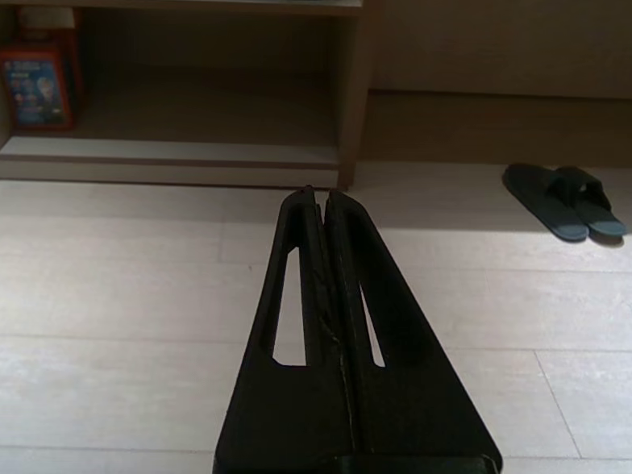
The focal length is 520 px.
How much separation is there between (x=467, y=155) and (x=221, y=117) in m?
0.655

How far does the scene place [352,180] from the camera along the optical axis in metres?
1.270

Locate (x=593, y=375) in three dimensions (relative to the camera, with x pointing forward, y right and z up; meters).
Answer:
(0.916, 0.470, -0.234)

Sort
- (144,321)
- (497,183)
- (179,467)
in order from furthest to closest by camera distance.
1. (497,183)
2. (144,321)
3. (179,467)

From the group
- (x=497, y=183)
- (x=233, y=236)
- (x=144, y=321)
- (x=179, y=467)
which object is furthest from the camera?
(x=497, y=183)

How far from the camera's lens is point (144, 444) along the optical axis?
29.32 inches

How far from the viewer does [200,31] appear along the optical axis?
1456 mm

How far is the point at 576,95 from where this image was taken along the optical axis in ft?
5.520

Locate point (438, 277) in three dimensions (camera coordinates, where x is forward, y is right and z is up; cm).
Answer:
(106.2, 24.2, -8.1)

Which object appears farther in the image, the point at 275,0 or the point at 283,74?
the point at 283,74

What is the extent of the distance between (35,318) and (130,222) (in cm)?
29.0

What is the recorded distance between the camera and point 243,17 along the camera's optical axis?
1.436 metres

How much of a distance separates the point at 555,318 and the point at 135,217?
872 mm

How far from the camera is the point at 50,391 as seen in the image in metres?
0.789

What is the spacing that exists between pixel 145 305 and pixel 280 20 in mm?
903

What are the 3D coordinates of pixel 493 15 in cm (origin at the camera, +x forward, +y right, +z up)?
(150.3, 50.7, 63.4)

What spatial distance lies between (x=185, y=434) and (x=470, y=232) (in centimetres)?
73.6

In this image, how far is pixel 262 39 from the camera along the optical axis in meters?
1.482

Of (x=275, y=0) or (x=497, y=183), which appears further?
(x=497, y=183)

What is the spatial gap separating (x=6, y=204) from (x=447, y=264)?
96.7 centimetres

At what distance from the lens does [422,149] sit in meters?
1.405

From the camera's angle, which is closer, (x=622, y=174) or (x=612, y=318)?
(x=612, y=318)

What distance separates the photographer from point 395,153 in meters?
1.383
